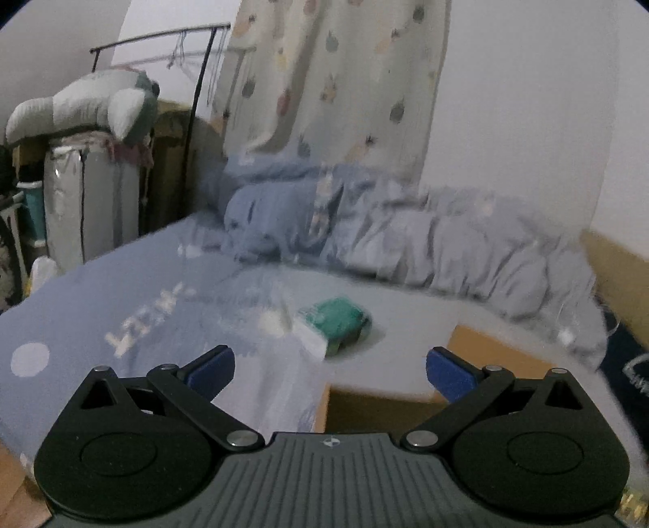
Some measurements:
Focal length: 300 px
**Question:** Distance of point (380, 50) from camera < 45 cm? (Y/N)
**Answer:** N.

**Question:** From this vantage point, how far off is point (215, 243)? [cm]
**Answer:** 83 cm.

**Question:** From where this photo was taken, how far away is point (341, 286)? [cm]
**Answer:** 78 cm.

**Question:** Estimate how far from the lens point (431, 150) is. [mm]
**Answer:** 1176 mm.

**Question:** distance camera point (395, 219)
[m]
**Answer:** 0.93 m.

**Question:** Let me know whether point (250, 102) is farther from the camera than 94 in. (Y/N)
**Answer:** N.

